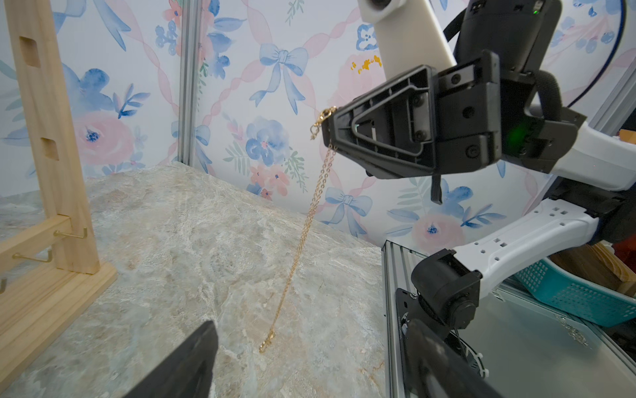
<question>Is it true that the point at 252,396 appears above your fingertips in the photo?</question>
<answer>no</answer>
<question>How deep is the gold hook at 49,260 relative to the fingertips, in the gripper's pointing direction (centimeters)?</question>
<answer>16.2</answer>
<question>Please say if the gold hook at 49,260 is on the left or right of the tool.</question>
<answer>left</answer>
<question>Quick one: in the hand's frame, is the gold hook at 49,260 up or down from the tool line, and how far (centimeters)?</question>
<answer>10.3 down</answer>
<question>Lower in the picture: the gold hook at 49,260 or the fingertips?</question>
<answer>the fingertips</answer>
